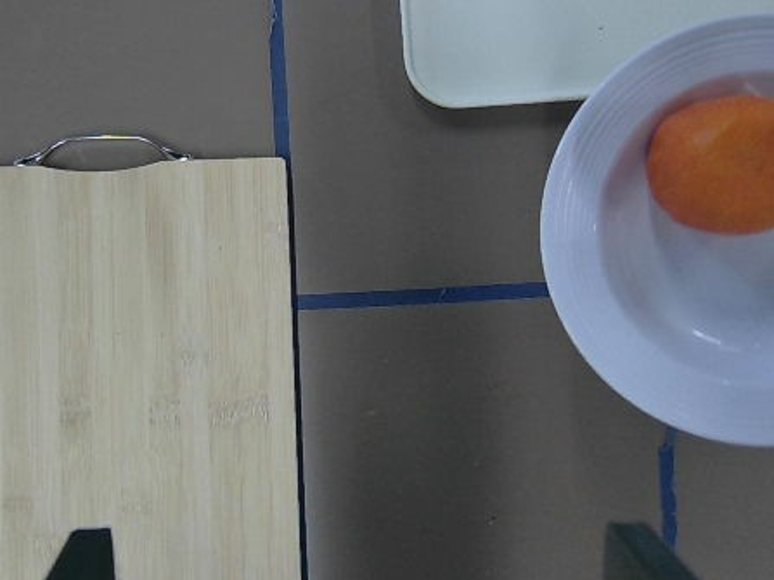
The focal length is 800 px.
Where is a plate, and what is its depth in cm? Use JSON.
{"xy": [705, 328], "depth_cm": 49.0}
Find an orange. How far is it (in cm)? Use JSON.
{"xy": [733, 158], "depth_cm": 42.1}
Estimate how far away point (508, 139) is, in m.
0.535
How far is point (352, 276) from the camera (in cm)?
53.7
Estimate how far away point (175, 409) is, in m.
0.531
